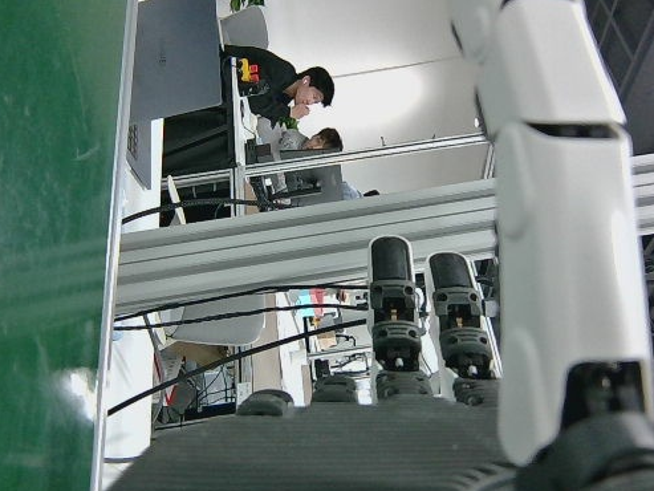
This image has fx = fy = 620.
**Question:** What is the distance between the camera and pixel (605, 289)?
**Answer:** ~76 mm

**Question:** What's the depth of pixel (98, 328) in this frame?
**Answer:** ~317 mm

**Question:** Please report the distance between the lens and pixel (223, 278).
**Answer:** ~499 mm

**Question:** Distance of pixel (350, 220) from camera < 1100 mm? Reply YES or NO.
**Answer:** YES

**Question:** what is distance of pixel (498, 462) to the camera
**Answer:** ~83 mm

**Question:** What distance is there between pixel (98, 328) and pixel (350, 220)?
**Answer:** ~241 mm

**Question:** From the camera's point of view, is pixel (316, 250) more than 900 mm away? Reply YES or NO.
**Answer:** NO

**Question:** What is the distance between pixel (498, 462) and pixel (223, 278), measured point to point?
**Answer:** ~430 mm

